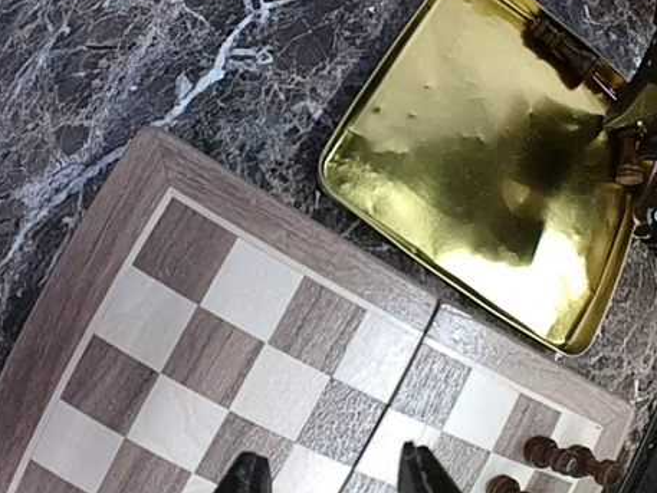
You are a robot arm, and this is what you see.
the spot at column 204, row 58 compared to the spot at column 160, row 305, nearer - The spot at column 160, row 305
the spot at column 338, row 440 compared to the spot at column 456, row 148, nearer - The spot at column 338, row 440
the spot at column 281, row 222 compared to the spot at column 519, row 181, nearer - The spot at column 281, row 222
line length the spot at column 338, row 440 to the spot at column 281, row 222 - 3.6 inches
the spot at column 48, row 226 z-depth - 7.9 inches
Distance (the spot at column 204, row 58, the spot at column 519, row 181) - 6.9 inches
